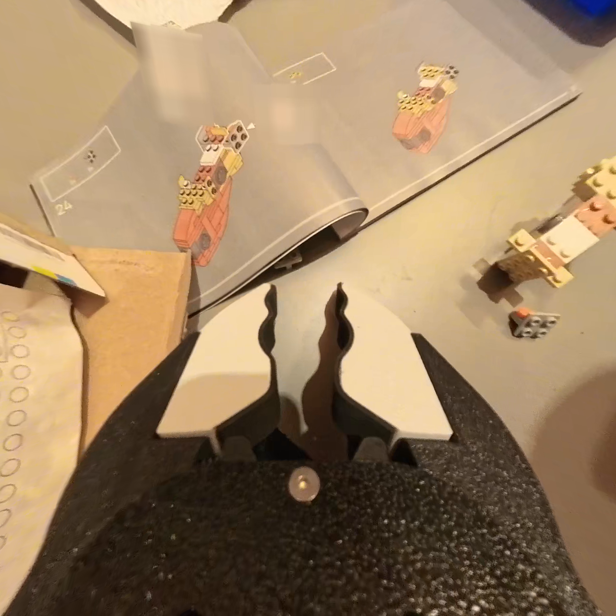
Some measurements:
Find the distance between the spot at pixel (601, 125) and the camera. I need it in millimetres. Approximately 171mm.
which of the spot at pixel (260, 365) and the spot at pixel (196, 279) does the camera see from farther away The spot at pixel (196, 279).
More than 350mm between the camera and the spot at pixel (135, 126)? Answer yes or no. No.
